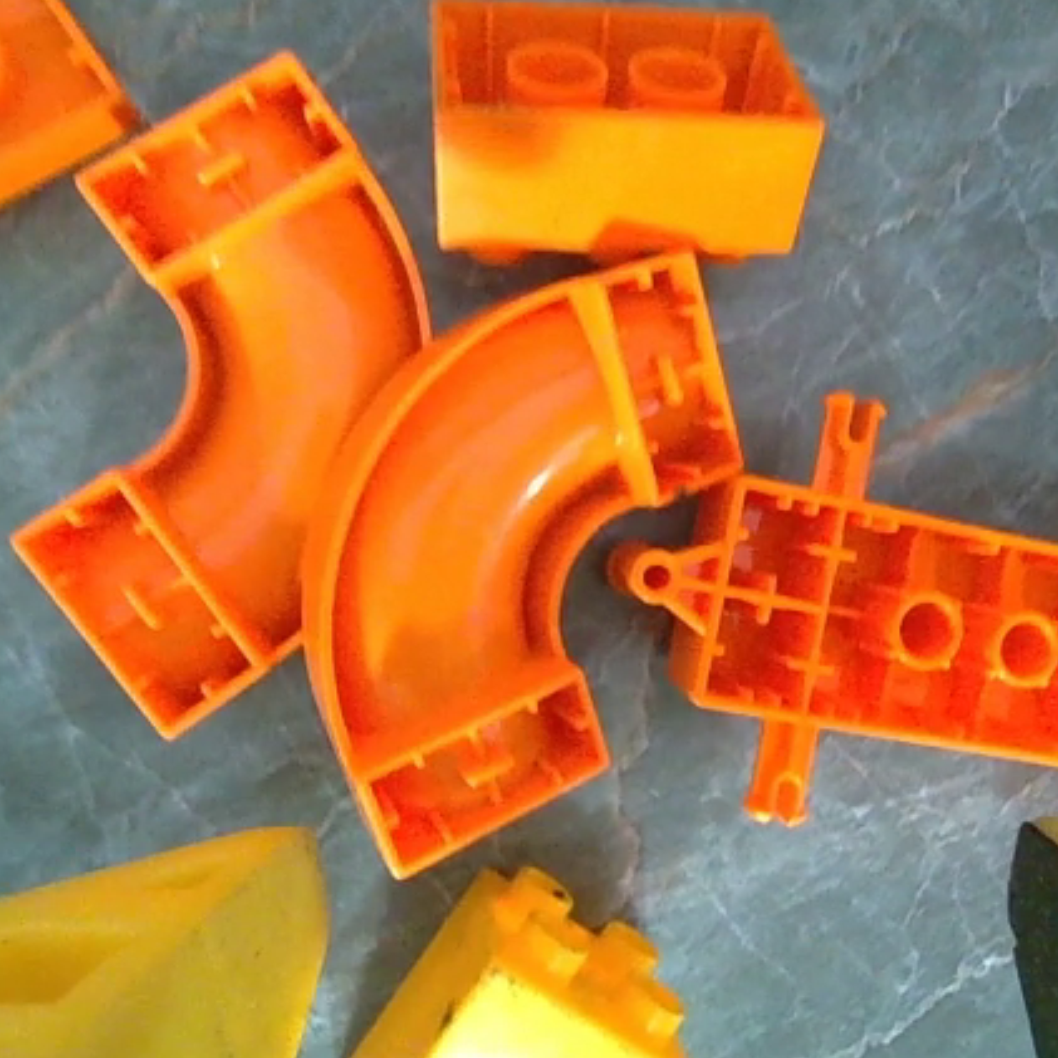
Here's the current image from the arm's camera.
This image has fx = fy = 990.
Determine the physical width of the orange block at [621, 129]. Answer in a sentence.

The real-world width of the orange block at [621, 129] is close to 4.7 cm.

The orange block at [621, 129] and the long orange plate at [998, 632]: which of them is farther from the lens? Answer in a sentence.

Looking at the orange block at [621, 129] and the long orange plate at [998, 632], the one further back is the long orange plate.

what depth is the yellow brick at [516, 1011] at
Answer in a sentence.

The distance from the camera to the yellow brick at [516, 1011] comes out to 12.0 cm.

